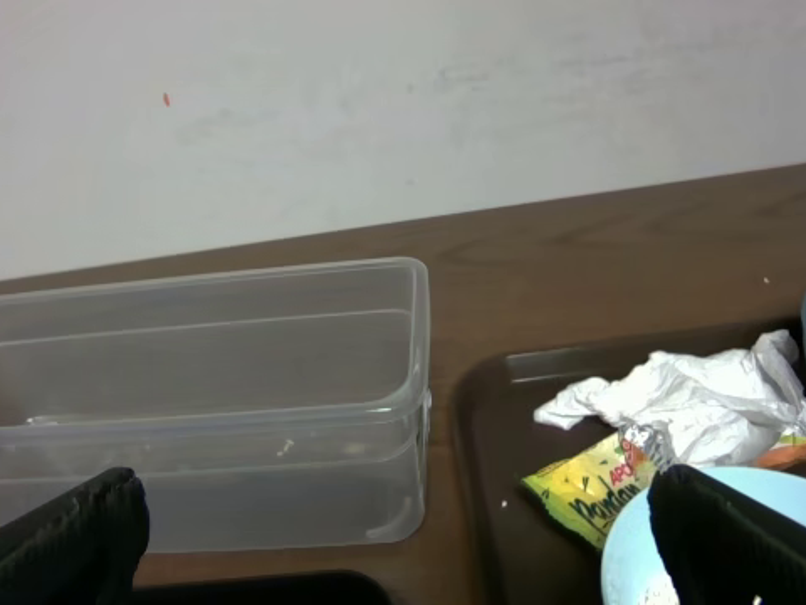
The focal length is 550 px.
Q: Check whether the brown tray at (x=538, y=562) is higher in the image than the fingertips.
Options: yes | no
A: no
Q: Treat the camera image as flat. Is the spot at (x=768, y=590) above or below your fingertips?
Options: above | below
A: below
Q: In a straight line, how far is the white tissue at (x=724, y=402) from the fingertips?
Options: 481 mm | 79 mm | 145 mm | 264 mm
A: 264 mm
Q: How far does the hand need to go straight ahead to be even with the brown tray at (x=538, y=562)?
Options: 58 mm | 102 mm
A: 102 mm
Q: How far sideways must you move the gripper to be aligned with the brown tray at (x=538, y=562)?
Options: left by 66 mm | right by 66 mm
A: right by 66 mm
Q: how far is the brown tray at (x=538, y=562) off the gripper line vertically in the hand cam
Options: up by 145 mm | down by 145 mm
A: down by 145 mm
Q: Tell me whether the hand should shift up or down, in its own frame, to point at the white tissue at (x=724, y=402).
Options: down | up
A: down
